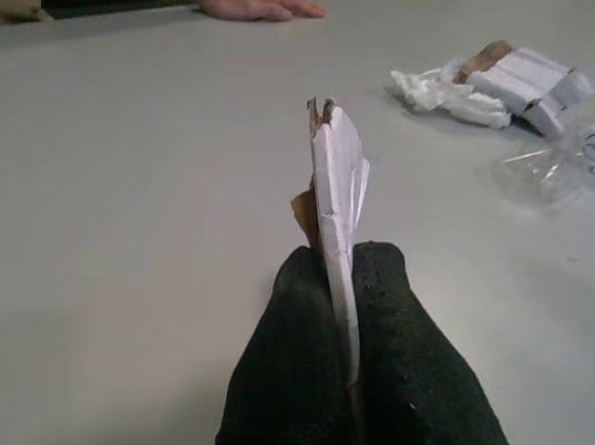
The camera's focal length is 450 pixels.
Could you estimate how far the spot at <358, 373> is from the camera?
(a) 0.07 meters
(b) 0.14 meters

a

Could you estimate how far the spot at <275, 312> is from the camera?
(a) 0.03 meters
(b) 0.07 meters

b

Could you estimate how far the spot at <135, 63> is from the camera?
(a) 0.63 meters
(b) 0.43 meters

b

Could you estimate how far the spot at <155, 229> is from the camera?
(a) 0.42 meters
(b) 0.23 meters
(c) 0.07 meters
(d) 0.13 meters

b

Could you estimate how far the spot at <412, 301> is from the camera?
(a) 0.07 meters
(b) 0.12 meters
(c) 0.21 meters
(d) 0.37 meters

a

